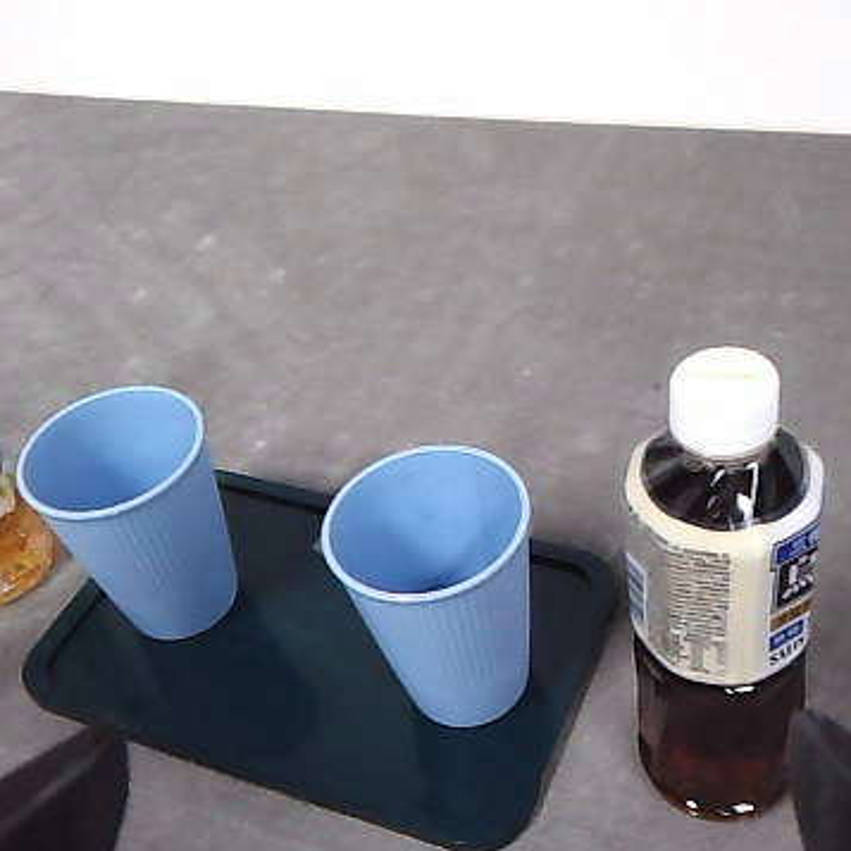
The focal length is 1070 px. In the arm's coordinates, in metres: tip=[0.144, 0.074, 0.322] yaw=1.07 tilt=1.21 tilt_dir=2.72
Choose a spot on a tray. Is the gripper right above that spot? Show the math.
Tray: pixel (282, 699)
Going straight down, the gripper lands: below the image
Gap right in the image: about -0.138 m
Gap up in the image: about 0.231 m
Image right, in the arm's axes = (cos(yaw), sin(yaw)) = (cos(1.07), sin(1.07)) = (0.480, 0.877)
Image up, in the arm's axes = (-sin(yaw), cos(yaw)) = (-0.877, 0.480)
Move = gap right * image right + gap up * image up = -0.138 * (0.480, 0.877) + 0.231 * (-0.877, 0.480) = (-0.269, -0.010) m
New position = tip + move = (0.144, 0.074) + (-0.269, -0.010) = (-0.125, 0.064) m
Length of the move = sqrt((-0.269)^2 + (-0.010)^2) = 0.269 m
Lined up (within 0.02 m)? 0.269 >= 0.02, so no
